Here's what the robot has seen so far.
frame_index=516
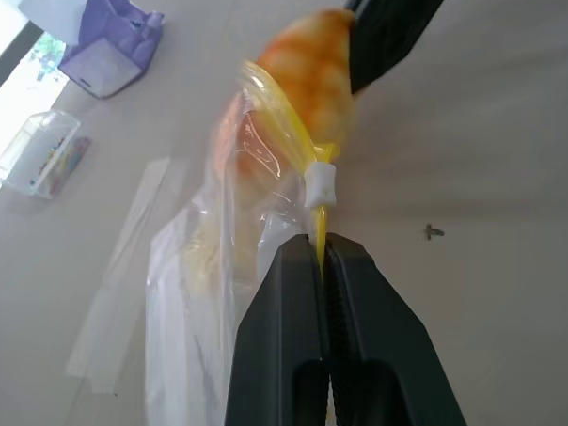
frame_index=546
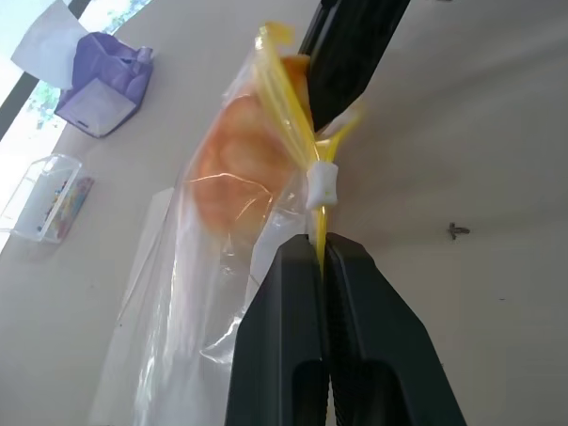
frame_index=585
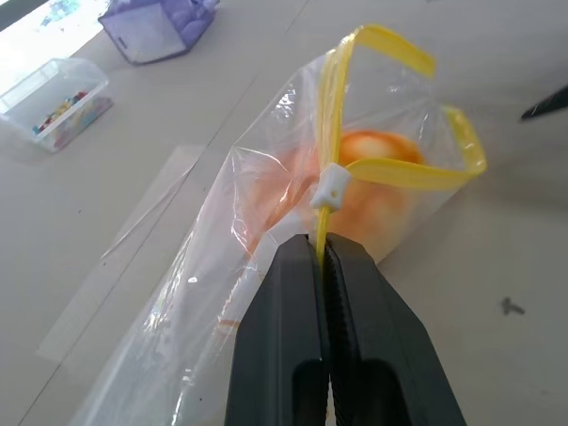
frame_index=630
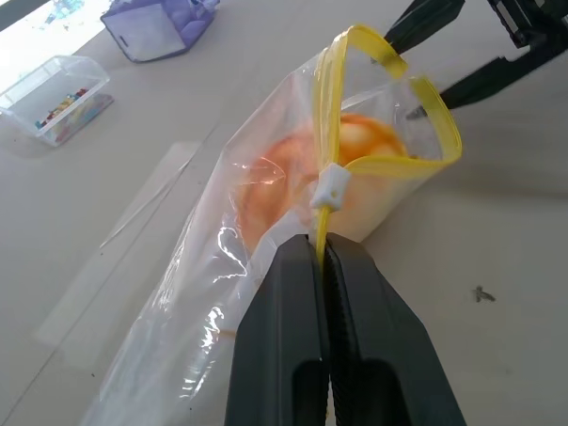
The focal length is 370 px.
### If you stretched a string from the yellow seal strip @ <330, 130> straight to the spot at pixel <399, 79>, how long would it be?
around 10.2 cm

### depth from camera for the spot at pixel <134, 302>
around 22.3 cm

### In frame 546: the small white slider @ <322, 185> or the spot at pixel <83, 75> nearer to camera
the small white slider @ <322, 185>

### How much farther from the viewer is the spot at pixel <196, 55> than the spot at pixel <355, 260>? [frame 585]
around 36.6 cm

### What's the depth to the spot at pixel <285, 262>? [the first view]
around 7.9 cm

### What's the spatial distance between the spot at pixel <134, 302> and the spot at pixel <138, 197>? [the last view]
around 10.1 cm

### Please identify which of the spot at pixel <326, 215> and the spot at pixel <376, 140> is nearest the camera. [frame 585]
the spot at pixel <326, 215>

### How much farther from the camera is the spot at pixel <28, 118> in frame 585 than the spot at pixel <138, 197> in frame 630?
14.0 cm

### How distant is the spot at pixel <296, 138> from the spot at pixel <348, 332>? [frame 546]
around 6.0 cm

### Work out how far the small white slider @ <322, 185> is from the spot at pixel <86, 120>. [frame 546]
around 52.7 cm

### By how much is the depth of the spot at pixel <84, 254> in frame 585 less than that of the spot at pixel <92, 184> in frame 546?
19.7 cm

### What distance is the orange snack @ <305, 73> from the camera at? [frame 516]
around 12.5 cm

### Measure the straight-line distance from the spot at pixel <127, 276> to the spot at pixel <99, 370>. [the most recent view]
around 6.0 cm

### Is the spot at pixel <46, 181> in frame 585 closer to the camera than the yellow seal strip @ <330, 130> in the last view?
no

